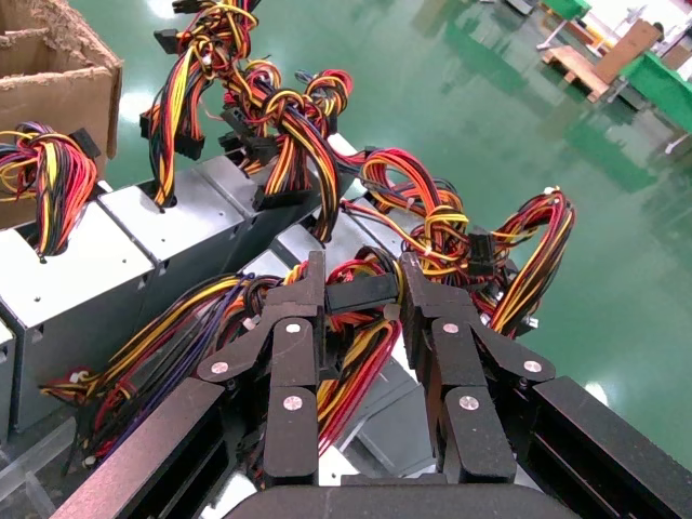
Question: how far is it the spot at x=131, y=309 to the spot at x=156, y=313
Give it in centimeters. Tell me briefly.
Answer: The spot at x=131, y=309 and the spot at x=156, y=313 are 3.3 centimeters apart.

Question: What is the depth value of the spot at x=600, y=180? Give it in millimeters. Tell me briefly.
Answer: Measured from the camera, the spot at x=600, y=180 is 4115 millimeters away.

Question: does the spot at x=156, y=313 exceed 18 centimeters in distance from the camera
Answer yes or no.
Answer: yes

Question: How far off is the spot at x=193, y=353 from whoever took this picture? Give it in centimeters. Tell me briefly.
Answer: The spot at x=193, y=353 lies at roughly 28.7 centimeters from the camera.

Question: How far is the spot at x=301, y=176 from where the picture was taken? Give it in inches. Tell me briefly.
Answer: The camera is separated from the spot at x=301, y=176 by 14.8 inches.

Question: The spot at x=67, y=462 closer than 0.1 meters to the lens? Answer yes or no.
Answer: no

